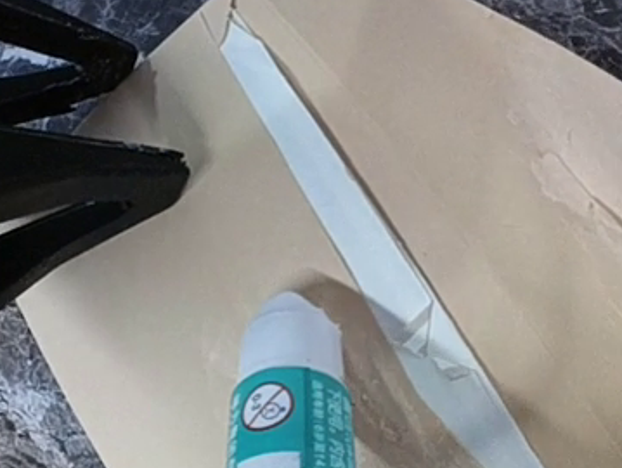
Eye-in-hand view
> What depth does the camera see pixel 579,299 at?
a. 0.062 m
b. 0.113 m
b
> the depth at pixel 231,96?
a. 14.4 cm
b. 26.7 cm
a
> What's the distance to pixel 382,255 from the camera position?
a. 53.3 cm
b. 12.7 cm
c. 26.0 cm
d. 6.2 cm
b
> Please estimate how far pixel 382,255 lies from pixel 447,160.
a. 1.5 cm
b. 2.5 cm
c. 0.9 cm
b
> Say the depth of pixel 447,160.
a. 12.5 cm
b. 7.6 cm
a
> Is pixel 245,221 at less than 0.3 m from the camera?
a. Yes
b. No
a
